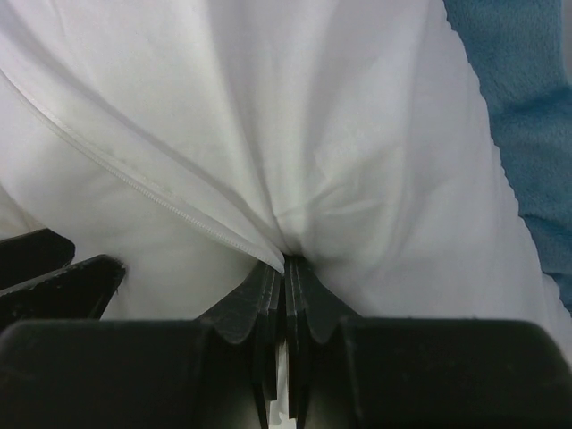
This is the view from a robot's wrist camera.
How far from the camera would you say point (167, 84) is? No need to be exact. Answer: 11 cm
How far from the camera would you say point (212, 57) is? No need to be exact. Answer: 10 cm
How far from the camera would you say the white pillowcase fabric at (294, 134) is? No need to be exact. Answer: 11 cm
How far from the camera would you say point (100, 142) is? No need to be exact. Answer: 12 cm
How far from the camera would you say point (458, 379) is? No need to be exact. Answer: 3 cm
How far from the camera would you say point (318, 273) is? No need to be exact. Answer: 13 cm
